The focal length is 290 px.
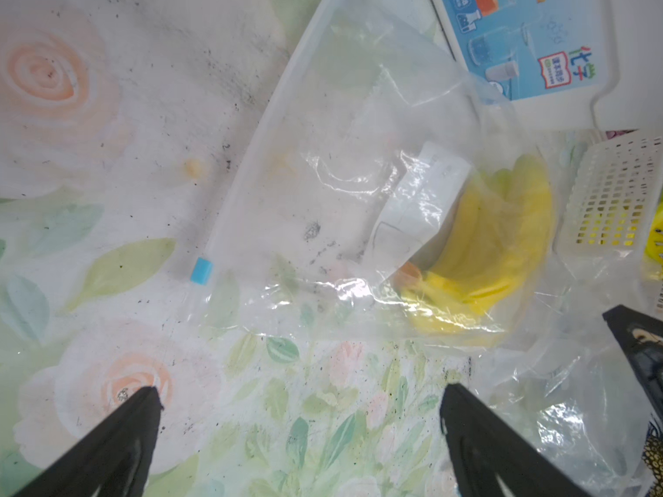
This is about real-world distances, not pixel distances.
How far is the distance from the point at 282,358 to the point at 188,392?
0.241 feet

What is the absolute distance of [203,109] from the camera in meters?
0.176

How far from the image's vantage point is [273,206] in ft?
0.703

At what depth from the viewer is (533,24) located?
0.816 ft

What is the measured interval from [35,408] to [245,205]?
0.159m

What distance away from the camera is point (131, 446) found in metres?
0.077

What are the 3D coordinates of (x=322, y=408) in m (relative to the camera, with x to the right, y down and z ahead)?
(-0.010, 0.138, 0.275)

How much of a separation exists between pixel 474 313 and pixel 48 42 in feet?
1.223

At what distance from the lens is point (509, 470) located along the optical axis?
0.073 m

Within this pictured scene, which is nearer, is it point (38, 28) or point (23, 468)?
point (38, 28)

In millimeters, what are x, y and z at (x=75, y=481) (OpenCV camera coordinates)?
(-54, 46, 59)

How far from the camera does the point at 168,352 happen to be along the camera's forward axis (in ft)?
0.609

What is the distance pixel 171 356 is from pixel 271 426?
0.107m

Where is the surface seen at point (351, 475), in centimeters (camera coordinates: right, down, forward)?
(1.9, 22.0, 31.4)

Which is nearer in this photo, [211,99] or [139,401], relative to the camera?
[139,401]

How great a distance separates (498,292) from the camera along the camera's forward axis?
12.04 inches

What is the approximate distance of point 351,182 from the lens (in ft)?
0.833

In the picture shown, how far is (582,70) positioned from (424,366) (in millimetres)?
301

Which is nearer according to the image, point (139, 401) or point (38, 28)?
point (139, 401)

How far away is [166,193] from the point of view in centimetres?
17.1

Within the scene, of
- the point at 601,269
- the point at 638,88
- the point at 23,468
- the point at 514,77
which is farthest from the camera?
the point at 601,269

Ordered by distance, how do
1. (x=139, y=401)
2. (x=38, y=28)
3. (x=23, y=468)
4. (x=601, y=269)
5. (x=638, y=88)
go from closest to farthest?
1. (x=139, y=401)
2. (x=38, y=28)
3. (x=23, y=468)
4. (x=638, y=88)
5. (x=601, y=269)

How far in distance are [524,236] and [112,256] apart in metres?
0.356
